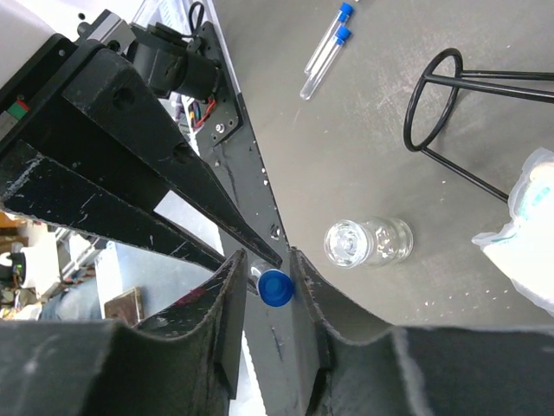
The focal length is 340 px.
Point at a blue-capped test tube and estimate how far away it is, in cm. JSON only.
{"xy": [330, 52], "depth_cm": 38.6}
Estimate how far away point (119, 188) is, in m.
0.139
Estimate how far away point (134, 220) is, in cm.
13.4
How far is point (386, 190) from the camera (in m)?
0.339
